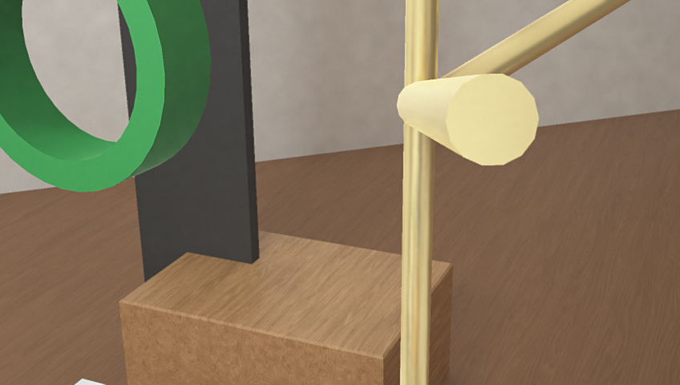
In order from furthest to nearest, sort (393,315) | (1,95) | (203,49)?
(393,315)
(1,95)
(203,49)

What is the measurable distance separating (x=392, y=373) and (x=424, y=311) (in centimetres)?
132.6

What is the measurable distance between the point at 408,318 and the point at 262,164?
292.4 cm

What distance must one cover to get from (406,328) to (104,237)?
7.989 ft

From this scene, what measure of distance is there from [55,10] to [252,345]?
162.5 cm

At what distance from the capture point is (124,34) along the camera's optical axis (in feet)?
5.809

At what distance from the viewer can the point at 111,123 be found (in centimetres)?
297.9

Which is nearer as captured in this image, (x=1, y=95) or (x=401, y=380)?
(x=401, y=380)

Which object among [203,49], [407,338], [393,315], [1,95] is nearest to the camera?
[407,338]

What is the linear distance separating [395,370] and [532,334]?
59.8 cm

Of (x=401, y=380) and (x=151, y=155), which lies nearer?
(x=401, y=380)

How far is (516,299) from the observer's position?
2222 millimetres

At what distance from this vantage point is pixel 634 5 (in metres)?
3.514

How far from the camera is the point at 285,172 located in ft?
10.159

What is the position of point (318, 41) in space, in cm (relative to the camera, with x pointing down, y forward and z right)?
(-51.8, 312.7, -7.3)

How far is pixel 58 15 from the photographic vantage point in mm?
2811

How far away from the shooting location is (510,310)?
216.9 centimetres

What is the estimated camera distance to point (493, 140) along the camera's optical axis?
0.123 metres

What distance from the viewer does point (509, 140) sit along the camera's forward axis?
0.123 m

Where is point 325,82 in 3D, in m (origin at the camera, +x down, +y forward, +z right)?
(-0.385, 3.187, -0.049)

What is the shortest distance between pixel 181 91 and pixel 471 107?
188mm

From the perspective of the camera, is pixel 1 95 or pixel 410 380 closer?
pixel 410 380

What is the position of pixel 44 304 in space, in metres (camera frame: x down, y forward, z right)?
(0.273, 2.225, -0.720)
